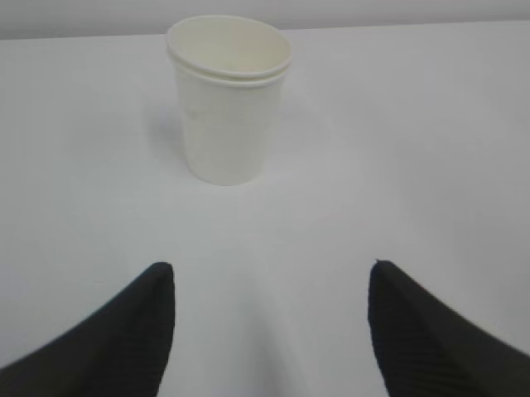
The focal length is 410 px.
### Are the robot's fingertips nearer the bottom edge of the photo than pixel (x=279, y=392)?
no

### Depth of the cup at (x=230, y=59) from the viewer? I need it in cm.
26.3

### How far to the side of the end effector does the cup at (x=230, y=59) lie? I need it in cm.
left by 2.6

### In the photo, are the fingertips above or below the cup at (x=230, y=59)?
below

